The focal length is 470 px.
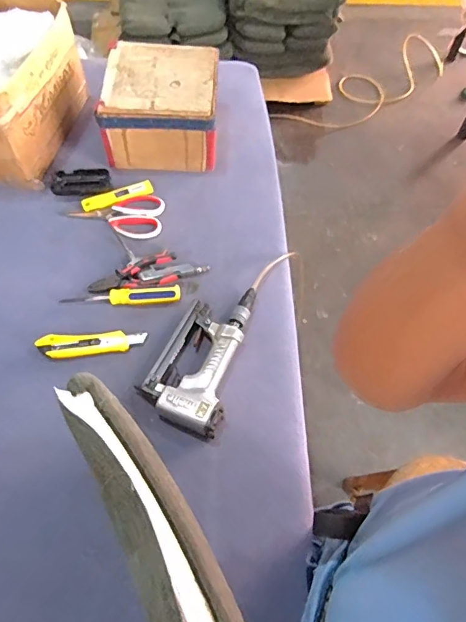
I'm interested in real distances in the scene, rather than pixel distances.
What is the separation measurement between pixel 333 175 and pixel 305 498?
1.722 metres

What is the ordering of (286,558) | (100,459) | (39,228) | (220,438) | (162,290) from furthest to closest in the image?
(39,228) > (162,290) > (220,438) > (286,558) > (100,459)

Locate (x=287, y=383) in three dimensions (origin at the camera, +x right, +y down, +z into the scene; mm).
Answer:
(87, 116, 756)

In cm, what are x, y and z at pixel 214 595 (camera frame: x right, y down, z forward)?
(-1.7, 25.0, 40.7)

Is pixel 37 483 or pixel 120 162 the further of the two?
pixel 120 162

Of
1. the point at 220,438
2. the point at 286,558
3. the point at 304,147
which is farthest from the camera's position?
the point at 304,147

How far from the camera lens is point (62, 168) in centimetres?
92.3

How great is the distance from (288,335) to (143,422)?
0.905 ft

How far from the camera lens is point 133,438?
479 mm

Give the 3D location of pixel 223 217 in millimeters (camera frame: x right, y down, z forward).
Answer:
(-19, -182, 924)

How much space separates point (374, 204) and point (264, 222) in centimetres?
131.3

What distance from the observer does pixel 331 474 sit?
1394 mm

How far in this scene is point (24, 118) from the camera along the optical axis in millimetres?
832

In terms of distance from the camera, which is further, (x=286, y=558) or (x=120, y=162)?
(x=120, y=162)

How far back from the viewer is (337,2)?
1.974 meters

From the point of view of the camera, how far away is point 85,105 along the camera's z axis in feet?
3.351

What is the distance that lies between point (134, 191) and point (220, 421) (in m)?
0.479

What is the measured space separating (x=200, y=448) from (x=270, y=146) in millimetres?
661

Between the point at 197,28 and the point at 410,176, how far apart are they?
113.0 centimetres

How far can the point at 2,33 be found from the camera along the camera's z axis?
2.708 feet

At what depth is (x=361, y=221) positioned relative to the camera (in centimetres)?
201.1

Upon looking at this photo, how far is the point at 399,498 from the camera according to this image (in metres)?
0.446
